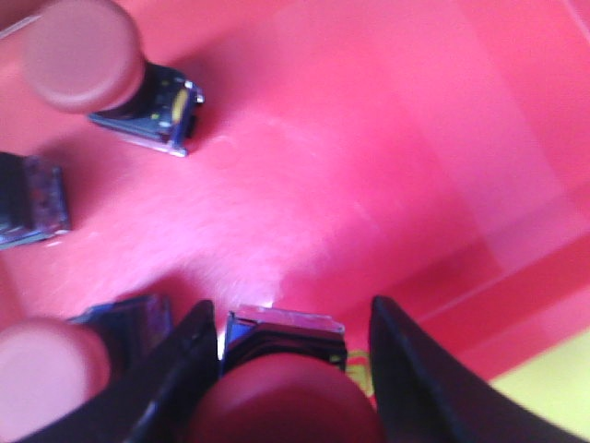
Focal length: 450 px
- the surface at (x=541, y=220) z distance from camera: 0.204 m.
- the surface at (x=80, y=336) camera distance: 0.135 m.
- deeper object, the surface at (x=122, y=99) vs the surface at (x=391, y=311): The surface at (x=122, y=99).
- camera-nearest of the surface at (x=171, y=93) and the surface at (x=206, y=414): The surface at (x=206, y=414).
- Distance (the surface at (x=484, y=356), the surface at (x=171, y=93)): 0.159 m.
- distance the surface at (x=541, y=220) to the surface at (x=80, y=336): 0.190 m.
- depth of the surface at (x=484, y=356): 0.174 m.
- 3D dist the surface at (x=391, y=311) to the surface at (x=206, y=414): 0.046 m.
